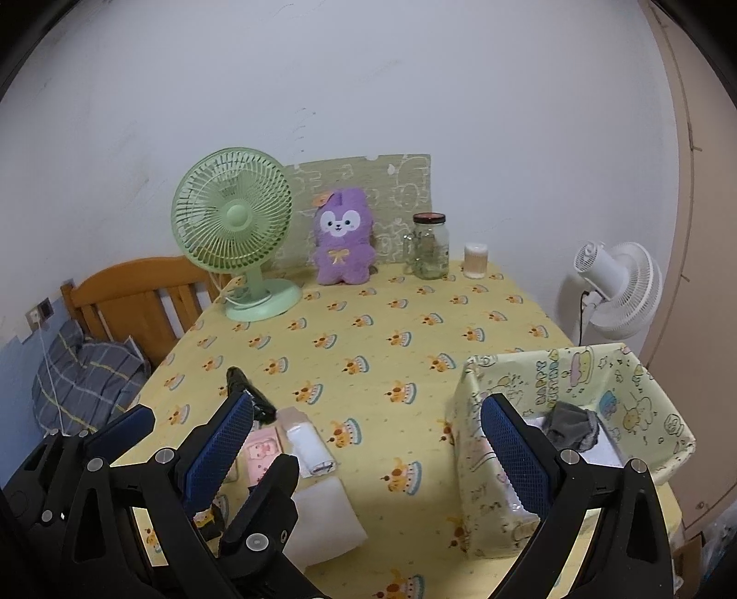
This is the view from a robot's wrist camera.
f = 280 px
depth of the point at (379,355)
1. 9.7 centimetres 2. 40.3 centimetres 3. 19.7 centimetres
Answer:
2.
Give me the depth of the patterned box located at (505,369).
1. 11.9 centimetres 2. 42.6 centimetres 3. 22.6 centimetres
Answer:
3.
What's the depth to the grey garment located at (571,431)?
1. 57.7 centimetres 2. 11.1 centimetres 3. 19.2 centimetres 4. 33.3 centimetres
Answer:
3.
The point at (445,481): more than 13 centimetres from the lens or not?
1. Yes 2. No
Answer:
1.
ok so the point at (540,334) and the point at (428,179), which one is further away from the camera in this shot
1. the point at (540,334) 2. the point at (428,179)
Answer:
2.
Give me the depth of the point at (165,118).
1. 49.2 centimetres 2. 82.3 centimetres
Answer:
1.
